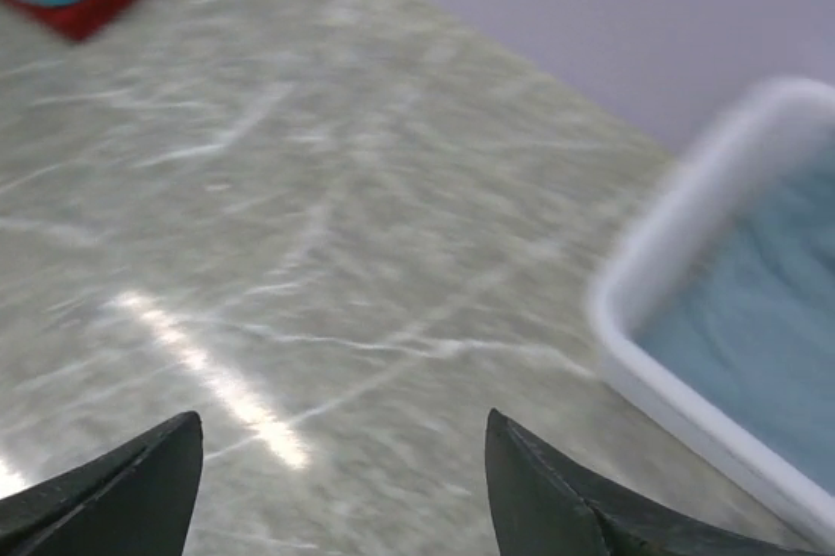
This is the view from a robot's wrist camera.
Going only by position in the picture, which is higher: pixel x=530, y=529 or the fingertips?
the fingertips

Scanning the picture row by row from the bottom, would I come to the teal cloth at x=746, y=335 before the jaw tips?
no

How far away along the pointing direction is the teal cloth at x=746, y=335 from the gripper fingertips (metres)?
approximately 0.198m

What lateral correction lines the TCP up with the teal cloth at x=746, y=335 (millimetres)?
274mm to the right

